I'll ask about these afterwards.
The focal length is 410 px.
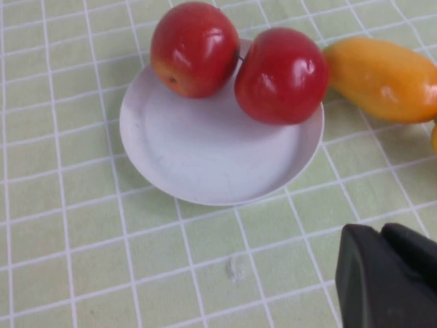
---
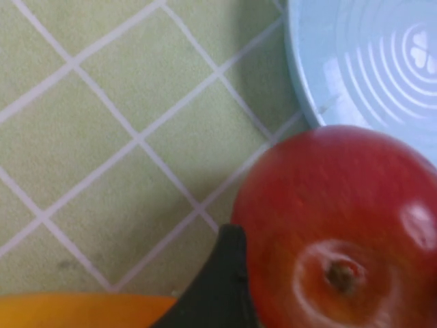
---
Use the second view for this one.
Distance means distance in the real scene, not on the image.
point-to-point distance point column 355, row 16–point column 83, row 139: 14.6 cm
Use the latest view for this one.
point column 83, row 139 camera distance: 17.0 cm
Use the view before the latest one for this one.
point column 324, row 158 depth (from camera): 37.3 cm
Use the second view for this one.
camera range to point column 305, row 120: 20.0 cm
